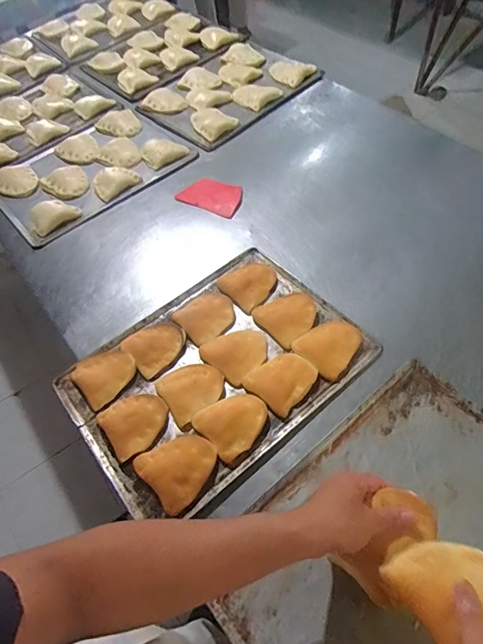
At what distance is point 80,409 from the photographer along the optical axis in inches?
26.61

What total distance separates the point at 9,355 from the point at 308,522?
1.65m

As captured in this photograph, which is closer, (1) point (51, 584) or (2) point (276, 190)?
(1) point (51, 584)

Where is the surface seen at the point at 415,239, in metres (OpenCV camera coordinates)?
(0.346, -0.163, 0.828)

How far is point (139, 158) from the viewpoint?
3.438 ft

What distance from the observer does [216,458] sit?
0.59 metres

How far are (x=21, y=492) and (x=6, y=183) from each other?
39.23 inches

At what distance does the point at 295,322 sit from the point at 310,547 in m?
0.38

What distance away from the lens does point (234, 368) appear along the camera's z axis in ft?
2.22

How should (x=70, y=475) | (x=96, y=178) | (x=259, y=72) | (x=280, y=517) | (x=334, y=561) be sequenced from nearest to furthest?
(x=280, y=517)
(x=334, y=561)
(x=96, y=178)
(x=259, y=72)
(x=70, y=475)

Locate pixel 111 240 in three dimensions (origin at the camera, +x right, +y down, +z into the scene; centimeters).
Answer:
(-27.6, -17.4, 88.8)

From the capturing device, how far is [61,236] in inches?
36.12

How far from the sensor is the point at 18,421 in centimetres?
161.6

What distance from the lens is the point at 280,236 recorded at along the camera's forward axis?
862 millimetres

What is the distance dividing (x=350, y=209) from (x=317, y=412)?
0.47 metres

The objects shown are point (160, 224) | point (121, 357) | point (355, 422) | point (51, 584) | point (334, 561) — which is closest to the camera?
point (51, 584)

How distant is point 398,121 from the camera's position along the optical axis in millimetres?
1023

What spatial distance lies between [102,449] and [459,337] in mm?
600

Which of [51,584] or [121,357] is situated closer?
[51,584]

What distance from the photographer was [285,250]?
836 mm

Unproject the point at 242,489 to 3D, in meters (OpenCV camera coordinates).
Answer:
(0.002, 0.233, 0.580)

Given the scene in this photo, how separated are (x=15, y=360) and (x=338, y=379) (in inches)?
58.69

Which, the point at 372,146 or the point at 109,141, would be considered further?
the point at 109,141
